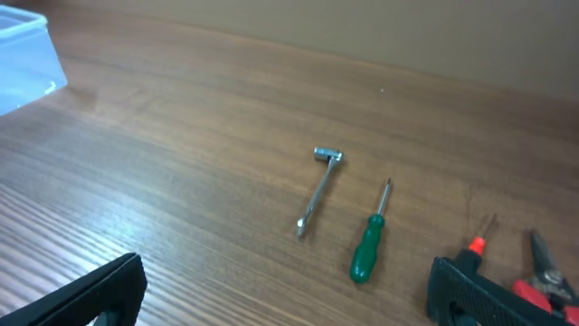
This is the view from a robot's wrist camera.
wrist cam says up or down from the gripper axis for the pliers?
[a] down [b] up
a
Work out how far the gripper fingertips are from the green screwdriver.
[a] 24in [b] 7in [c] 44in [d] 13in
b
What's the remaining forward stroke to the pliers?
[a] 4in [b] 2in
a
For alignment with the pliers, would you move the gripper left or right?
[a] right [b] left
a
